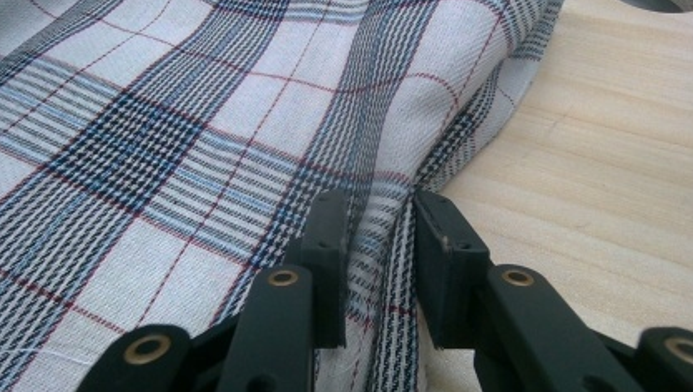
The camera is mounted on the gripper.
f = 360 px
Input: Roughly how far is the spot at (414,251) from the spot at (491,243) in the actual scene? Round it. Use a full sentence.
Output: The distance from the spot at (414,251) to the spot at (491,243) is 4 centimeters.
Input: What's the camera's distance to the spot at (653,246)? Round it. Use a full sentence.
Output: From the lens, the spot at (653,246) is about 11 centimeters away.
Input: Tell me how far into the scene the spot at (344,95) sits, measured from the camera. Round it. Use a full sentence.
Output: From where the picture was taken, the spot at (344,95) is about 11 centimeters away.
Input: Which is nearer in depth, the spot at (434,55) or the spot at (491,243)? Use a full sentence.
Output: Between the spot at (434,55) and the spot at (491,243), the one closer to the camera is the spot at (434,55).
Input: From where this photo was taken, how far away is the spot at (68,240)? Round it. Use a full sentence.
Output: From the viewpoint of this photo, the spot at (68,240) is 10 centimeters away.
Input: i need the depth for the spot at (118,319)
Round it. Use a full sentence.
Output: In this image, the depth of the spot at (118,319) is roughly 9 centimeters.
